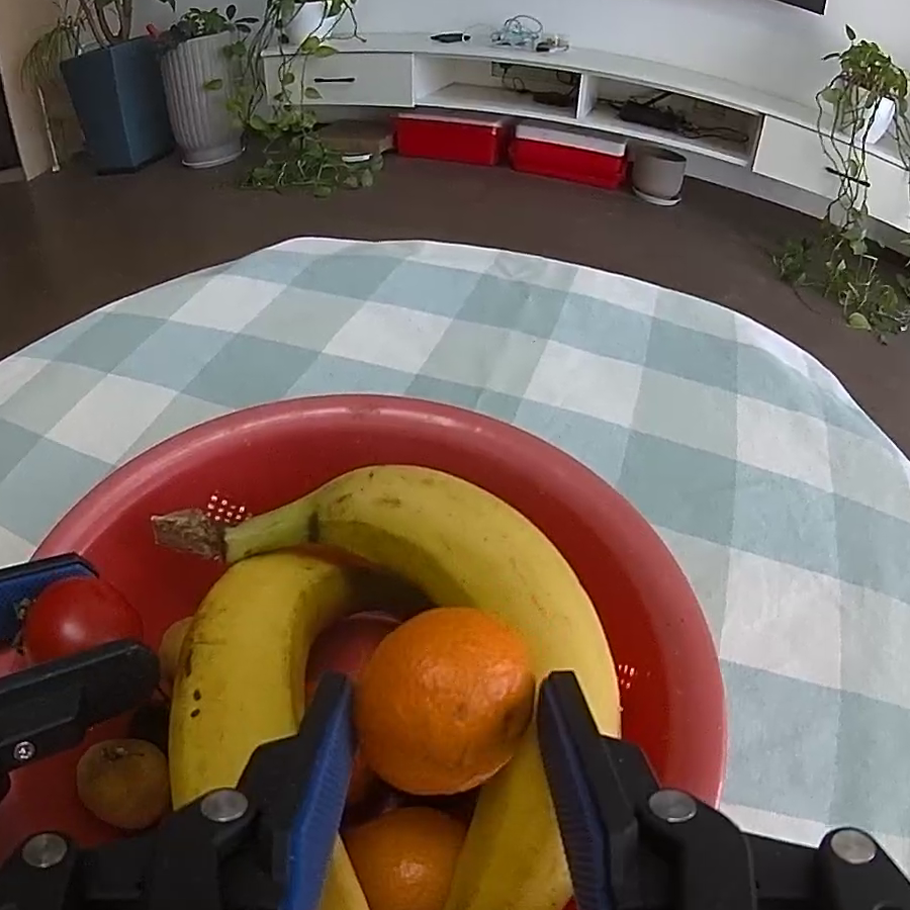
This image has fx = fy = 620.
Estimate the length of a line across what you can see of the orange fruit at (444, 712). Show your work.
True size ≈ 3.8 cm
Endpoints: (444, 608), (444, 794)
Apparent size = 794 - 608 = 186 px
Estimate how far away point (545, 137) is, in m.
1.548
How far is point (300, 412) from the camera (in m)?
0.193
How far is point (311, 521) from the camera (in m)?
0.175
